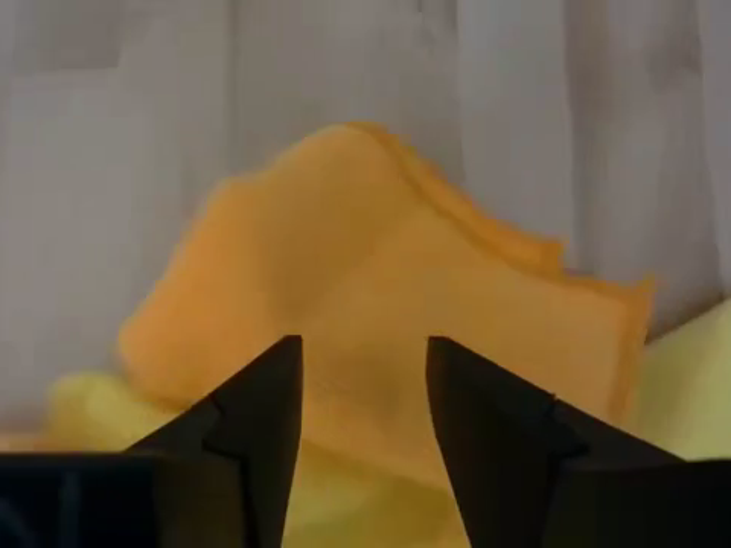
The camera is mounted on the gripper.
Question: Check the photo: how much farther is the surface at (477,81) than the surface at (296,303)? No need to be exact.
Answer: 3 cm

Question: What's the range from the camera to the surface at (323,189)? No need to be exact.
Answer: 18 cm

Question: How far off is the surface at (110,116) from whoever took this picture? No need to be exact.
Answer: 19 cm

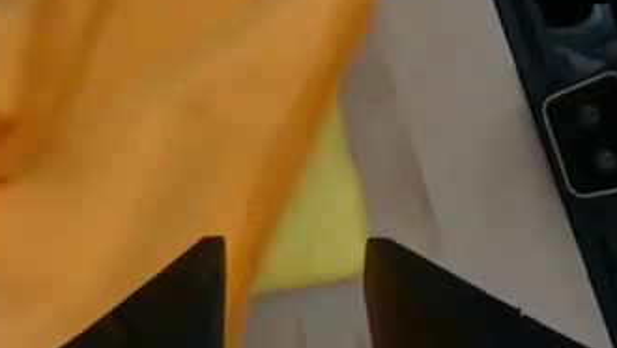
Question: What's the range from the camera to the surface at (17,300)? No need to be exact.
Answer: 19 cm

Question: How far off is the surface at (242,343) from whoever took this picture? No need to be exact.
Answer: 22 cm

